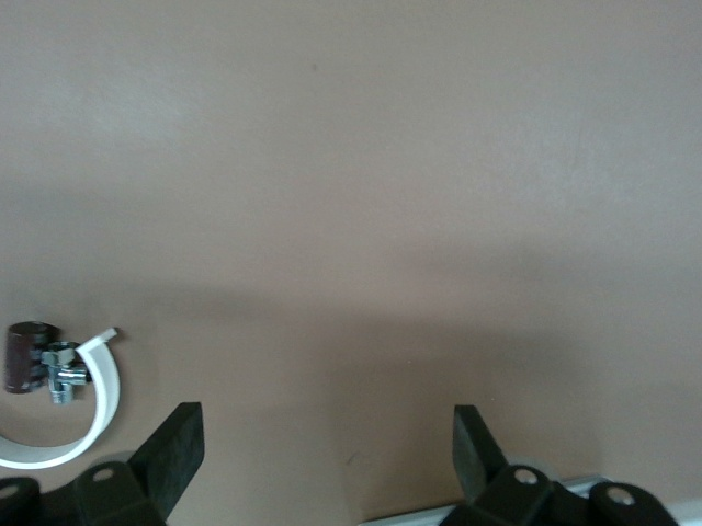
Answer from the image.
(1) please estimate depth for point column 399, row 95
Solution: approximately 370 millimetres
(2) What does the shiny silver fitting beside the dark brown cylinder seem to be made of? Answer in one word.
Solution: Metal
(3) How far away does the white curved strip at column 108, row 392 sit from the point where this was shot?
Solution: approximately 398 millimetres
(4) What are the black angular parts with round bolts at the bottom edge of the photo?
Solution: They look like the fingers of the gripper.
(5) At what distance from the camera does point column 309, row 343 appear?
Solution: approximately 415 millimetres
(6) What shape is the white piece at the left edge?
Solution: A curved arc, like a hook
